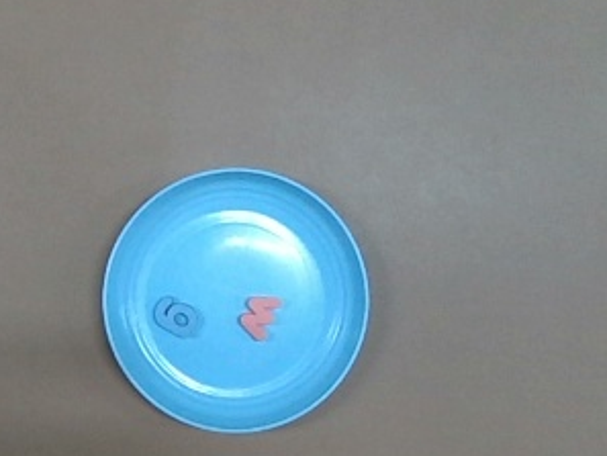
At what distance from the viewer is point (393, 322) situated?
24.25 inches

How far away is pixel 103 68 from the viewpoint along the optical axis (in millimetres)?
600

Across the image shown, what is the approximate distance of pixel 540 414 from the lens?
0.625 meters

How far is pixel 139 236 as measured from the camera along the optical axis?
1.917ft

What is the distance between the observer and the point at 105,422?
59.6 cm

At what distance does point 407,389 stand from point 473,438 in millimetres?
65

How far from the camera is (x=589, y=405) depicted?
628 millimetres

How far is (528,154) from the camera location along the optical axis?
24.68 inches

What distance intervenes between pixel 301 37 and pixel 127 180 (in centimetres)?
17.0

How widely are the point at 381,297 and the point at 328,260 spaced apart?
5.3cm

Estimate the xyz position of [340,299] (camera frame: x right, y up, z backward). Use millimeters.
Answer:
(27, -55, -599)

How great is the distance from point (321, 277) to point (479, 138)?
0.160m

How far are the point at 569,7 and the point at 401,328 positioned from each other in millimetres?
271

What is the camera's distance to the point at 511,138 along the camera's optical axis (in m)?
0.626

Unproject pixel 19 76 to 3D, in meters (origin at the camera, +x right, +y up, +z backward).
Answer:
(-0.216, 0.115, -0.595)

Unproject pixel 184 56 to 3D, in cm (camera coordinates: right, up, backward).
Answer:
(-9.1, 12.9, -60.6)

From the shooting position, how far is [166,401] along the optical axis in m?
0.581

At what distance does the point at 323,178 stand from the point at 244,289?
10.4 cm
